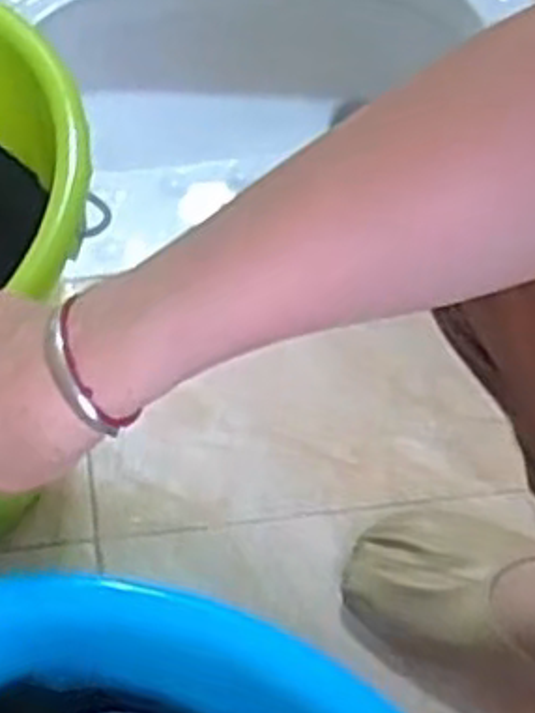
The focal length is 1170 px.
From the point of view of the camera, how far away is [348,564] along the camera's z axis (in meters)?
0.797

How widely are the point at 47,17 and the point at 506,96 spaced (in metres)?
0.789

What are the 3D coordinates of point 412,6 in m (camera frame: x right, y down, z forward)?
(0.139, -0.332, 1.103)

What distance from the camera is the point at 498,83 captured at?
372mm

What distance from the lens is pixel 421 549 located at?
784 millimetres

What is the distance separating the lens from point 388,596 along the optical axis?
76.6 centimetres

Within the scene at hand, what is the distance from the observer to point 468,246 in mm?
396

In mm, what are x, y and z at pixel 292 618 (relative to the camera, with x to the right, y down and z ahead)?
(14, 167, 804)

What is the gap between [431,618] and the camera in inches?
29.79

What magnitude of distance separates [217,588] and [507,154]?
0.501m

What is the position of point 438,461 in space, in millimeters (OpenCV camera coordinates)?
(116, 69, 850)

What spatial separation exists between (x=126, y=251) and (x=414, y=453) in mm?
279

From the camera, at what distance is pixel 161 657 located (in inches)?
24.97

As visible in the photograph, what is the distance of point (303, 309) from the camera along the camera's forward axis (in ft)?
1.367

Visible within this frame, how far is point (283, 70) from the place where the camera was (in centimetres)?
113.2
